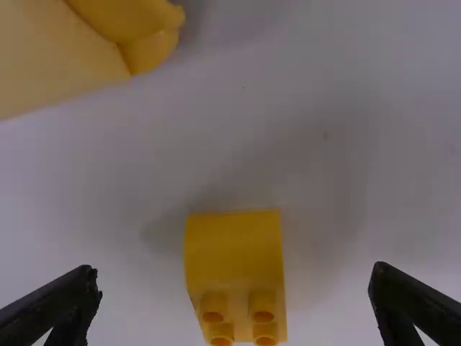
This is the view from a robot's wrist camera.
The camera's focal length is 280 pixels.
The loose yellow block at (x=237, y=274): how do the jaws need to move on all three axes to get there? Reply in plain English. To land the fingertips on the loose yellow block at (x=237, y=274), translate the gripper 0.1 centimeters right, 1.0 centimeters up and 0.7 centimeters back.
